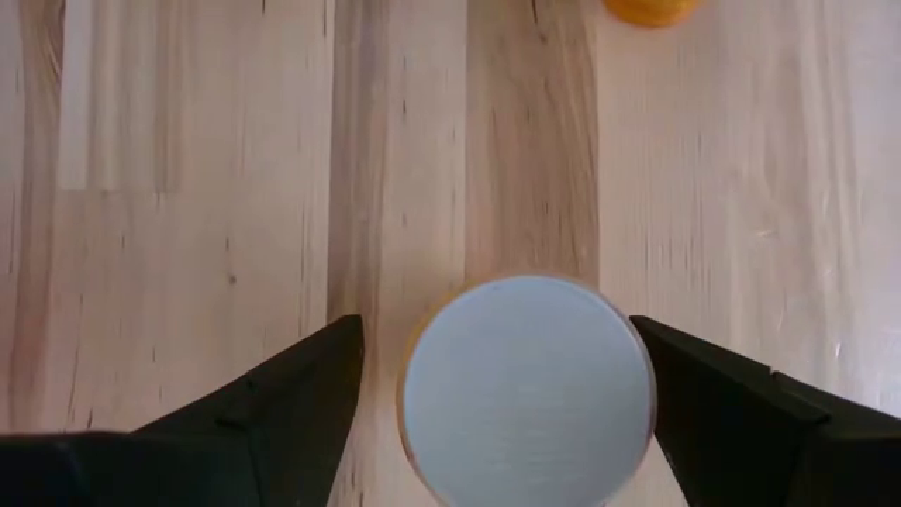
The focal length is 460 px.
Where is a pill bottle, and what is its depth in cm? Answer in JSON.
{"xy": [528, 387], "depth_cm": 8.1}
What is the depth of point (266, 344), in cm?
14.4
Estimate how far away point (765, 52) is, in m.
0.155
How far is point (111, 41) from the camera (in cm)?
14.8
